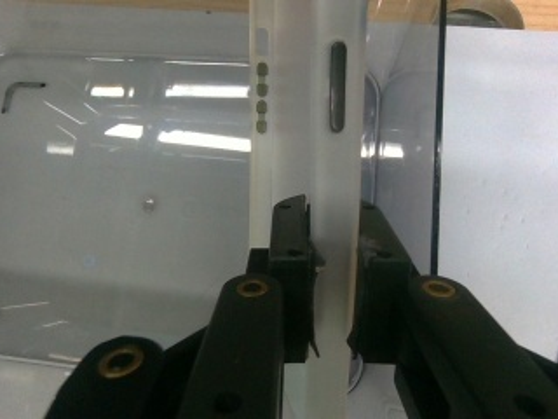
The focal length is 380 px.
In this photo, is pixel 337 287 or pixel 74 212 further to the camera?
pixel 74 212

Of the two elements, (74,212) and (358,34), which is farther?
(74,212)

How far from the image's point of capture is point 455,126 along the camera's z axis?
0.612 feet

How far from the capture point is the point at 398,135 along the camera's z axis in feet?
0.617

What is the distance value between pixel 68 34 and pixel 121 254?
130 mm

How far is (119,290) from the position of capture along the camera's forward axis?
7.54 inches

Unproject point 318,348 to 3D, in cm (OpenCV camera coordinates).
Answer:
(0.9, 3.1, 8.4)

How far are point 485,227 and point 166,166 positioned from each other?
0.161 meters

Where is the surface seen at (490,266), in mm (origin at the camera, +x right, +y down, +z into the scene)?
(99, 27, 175)

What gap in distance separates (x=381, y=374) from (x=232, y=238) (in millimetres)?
94

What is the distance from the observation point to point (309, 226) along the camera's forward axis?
0.083 metres

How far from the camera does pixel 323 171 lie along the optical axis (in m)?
0.076

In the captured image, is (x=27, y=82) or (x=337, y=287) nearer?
(x=337, y=287)

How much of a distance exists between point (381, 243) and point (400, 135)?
12.1 centimetres

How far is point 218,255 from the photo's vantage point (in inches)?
7.42

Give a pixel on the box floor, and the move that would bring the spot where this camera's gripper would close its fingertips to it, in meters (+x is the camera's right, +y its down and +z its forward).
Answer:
(135, 201), offset (-0.085, -0.010, 0.085)

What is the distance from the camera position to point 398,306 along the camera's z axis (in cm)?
7.5

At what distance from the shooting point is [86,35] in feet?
0.704
